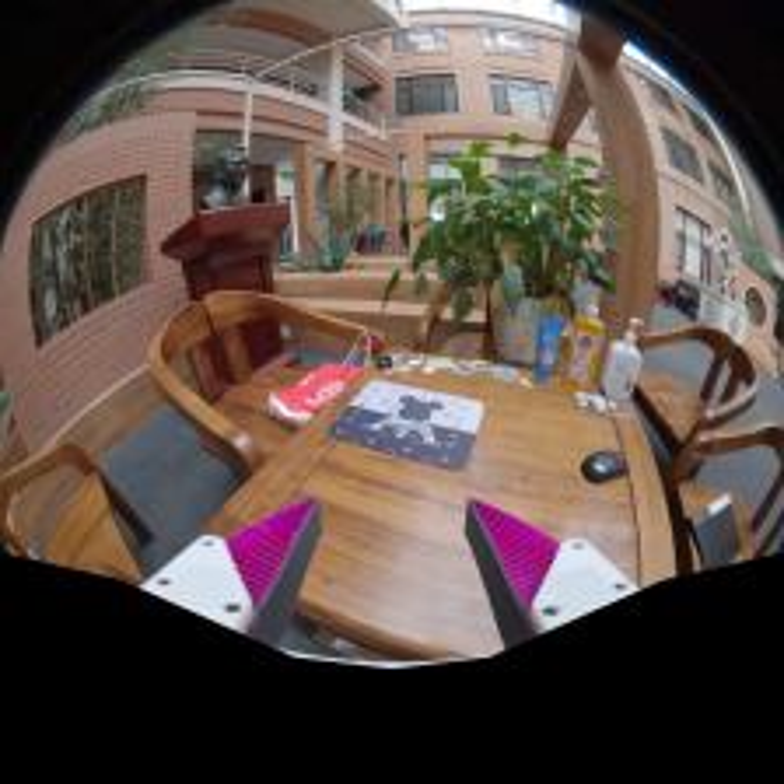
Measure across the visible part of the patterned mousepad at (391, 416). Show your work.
Actual size ≈ 24.9 cm
Edge pixels: (347, 406), (472, 437)
Apparent size = √((472 − 347)² + (437 − 406)²) = 129 px
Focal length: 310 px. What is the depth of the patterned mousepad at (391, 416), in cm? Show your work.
Distance from the camera = focal length × actual size ÷ apparent size = 310 × 24.9 ÷ 129 = 59.8 cm
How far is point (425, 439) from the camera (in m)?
0.518
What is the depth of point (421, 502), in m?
0.404
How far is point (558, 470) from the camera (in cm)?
43.6
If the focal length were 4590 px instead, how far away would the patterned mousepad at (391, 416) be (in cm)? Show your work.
Distance from the camera = focal length × actual size ÷ apparent size = 4590 × 24.9 ÷ 129 = 886.0 cm
